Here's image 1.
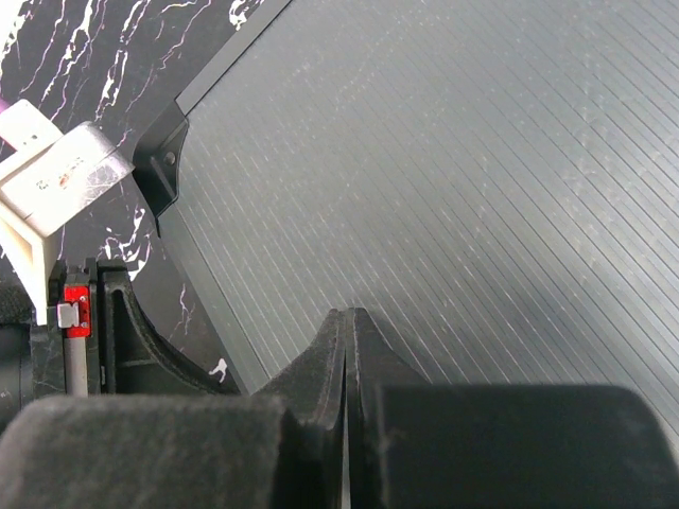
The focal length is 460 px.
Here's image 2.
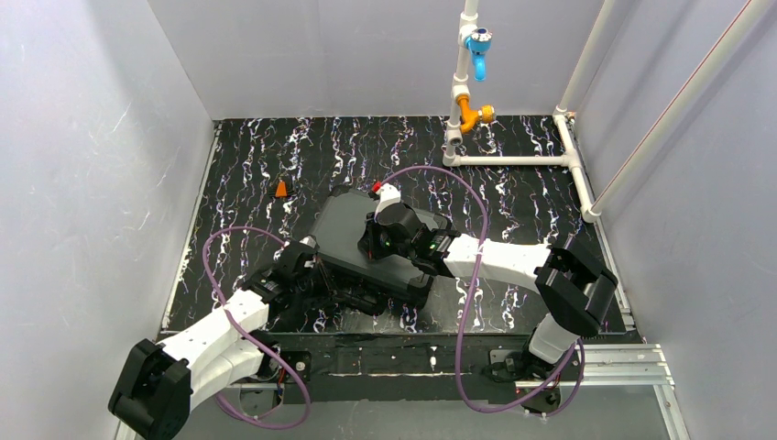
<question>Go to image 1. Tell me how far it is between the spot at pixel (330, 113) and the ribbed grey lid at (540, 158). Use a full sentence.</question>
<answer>The distance from the spot at pixel (330, 113) to the ribbed grey lid at (540, 158) is 7.5 cm.</answer>
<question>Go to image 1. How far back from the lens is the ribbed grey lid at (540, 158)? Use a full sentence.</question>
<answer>The photo places the ribbed grey lid at (540, 158) at a depth of 13.7 cm.</answer>
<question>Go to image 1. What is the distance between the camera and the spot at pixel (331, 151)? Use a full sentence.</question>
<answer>From the look of it, the spot at pixel (331, 151) is 16.6 cm from the camera.</answer>
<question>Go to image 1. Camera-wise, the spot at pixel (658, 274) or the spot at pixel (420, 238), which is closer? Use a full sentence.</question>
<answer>Between the spot at pixel (420, 238) and the spot at pixel (658, 274), the nearer to the camera turns out to be the spot at pixel (658, 274).</answer>
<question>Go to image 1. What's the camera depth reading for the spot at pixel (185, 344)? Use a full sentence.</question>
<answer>The estimated depth of the spot at pixel (185, 344) from the camera is 31.5 cm.</answer>
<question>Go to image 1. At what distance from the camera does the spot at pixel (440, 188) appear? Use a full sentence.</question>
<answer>The camera is separated from the spot at pixel (440, 188) by 14.8 cm.</answer>
